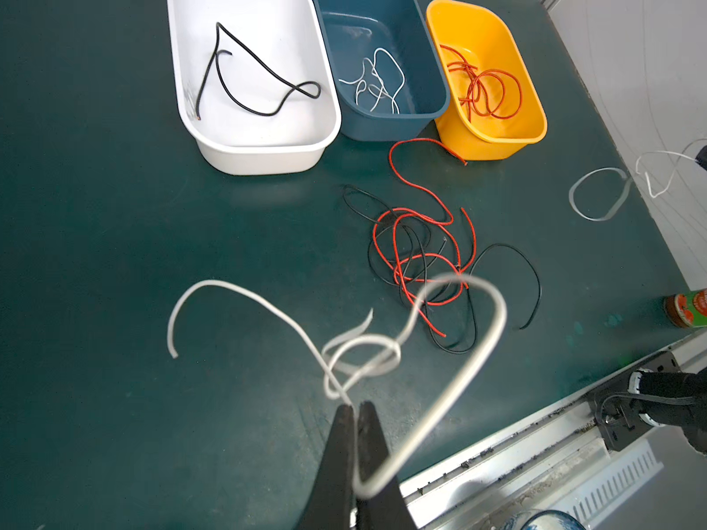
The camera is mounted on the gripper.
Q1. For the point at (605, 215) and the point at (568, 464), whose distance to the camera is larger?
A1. point at (605, 215)

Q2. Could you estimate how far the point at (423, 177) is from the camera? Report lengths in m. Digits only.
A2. 0.429

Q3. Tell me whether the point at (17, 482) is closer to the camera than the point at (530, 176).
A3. yes

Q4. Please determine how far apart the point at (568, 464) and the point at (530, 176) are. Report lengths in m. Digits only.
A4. 0.391

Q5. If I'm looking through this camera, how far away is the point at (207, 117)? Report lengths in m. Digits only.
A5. 0.348

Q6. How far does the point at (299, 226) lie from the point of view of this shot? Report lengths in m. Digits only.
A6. 0.351

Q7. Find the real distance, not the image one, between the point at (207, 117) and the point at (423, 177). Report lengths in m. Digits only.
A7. 0.292

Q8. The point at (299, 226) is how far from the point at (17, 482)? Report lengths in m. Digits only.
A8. 0.302

